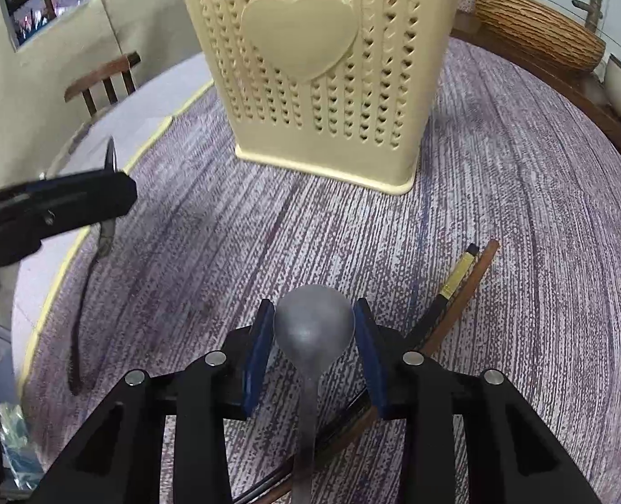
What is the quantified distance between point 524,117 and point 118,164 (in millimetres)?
434

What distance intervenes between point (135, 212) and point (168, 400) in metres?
0.17

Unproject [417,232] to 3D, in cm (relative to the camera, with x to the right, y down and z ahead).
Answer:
(6.2, -1.1, 15.4)

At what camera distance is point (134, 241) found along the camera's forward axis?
16.7 cm

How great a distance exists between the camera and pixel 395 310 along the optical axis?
13.2 centimetres

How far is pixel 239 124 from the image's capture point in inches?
6.62

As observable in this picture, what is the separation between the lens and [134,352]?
129mm

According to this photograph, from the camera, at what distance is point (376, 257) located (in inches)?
5.83

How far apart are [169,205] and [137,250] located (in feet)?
0.13

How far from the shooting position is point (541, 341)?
111mm

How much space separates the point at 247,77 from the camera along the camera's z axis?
0.13 meters

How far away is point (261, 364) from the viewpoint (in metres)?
0.09

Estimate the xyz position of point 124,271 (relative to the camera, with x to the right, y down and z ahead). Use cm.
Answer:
(-12.5, 1.5, 15.6)

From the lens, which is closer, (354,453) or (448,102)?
(354,453)

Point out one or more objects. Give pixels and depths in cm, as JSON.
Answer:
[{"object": "chopsticks", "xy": [465, 292], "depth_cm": 12.8}, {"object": "duller grey spoon", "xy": [313, 324], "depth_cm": 12.1}]

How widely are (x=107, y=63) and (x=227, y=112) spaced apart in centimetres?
70.1

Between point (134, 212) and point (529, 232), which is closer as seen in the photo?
point (529, 232)

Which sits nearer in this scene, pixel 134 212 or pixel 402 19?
pixel 402 19
